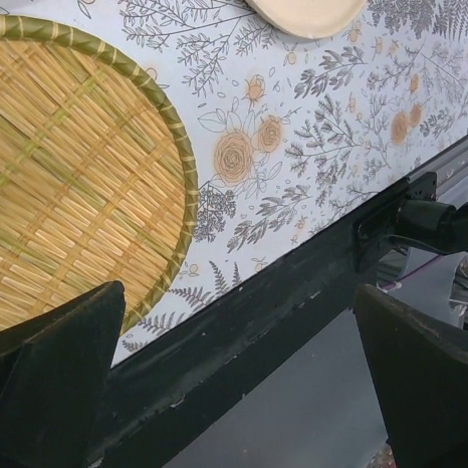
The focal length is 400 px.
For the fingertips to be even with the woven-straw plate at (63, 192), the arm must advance 7.8 cm.
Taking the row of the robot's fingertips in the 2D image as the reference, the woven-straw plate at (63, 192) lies above it.
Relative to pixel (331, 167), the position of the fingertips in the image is lower.
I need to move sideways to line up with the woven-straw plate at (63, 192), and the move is 9.8 cm left.
